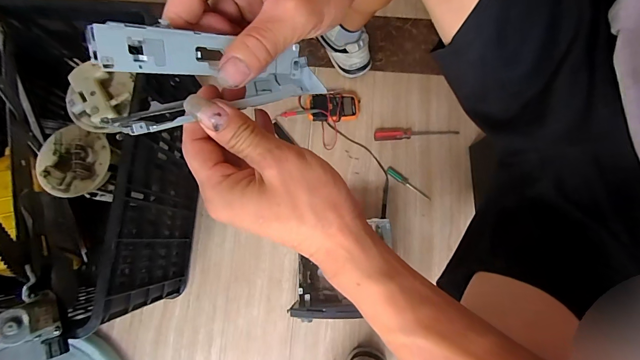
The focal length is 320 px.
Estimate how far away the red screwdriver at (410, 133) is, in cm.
76.1
